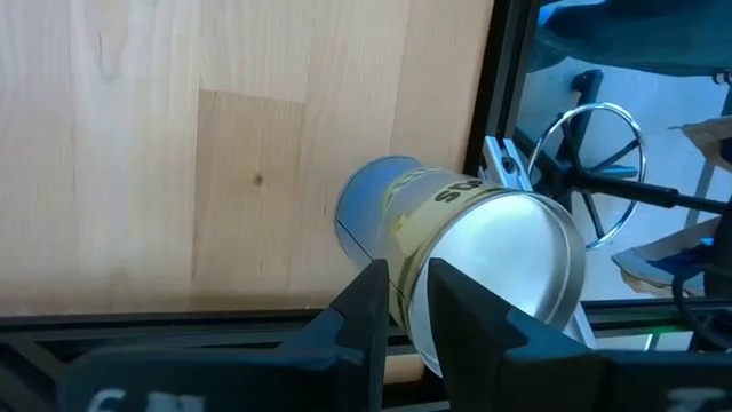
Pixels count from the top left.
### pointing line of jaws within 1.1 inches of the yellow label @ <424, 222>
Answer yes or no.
yes

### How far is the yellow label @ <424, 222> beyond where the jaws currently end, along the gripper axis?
1.6 centimetres

